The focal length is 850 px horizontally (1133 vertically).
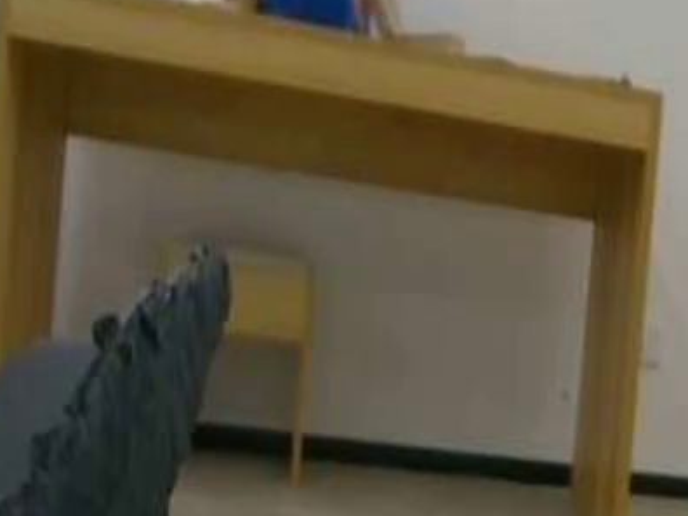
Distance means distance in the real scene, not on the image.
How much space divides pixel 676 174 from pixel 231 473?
4.341 ft

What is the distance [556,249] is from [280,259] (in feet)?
2.50

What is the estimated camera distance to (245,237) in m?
2.30

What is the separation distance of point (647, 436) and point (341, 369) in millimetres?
860

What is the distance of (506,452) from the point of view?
90.09 inches

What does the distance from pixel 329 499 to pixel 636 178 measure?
2.972 ft

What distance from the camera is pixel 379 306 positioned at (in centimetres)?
230.3

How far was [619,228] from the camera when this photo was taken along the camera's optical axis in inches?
77.15

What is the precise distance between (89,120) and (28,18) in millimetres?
353

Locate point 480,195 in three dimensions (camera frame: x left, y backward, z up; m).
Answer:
(-0.358, -2.177, 0.122)

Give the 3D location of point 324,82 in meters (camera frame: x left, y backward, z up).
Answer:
(0.034, -1.864, 0.282)

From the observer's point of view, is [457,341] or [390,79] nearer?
[390,79]

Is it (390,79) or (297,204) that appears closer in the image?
(390,79)

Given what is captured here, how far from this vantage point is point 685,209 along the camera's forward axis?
7.410 ft

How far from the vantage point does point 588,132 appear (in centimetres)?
185.3

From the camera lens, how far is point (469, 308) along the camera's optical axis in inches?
90.38

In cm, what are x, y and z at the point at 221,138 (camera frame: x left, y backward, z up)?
(28.8, -219.1, 22.1)

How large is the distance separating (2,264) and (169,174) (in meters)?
0.51

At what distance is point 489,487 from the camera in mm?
2201

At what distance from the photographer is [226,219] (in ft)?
7.56

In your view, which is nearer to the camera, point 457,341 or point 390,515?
point 390,515
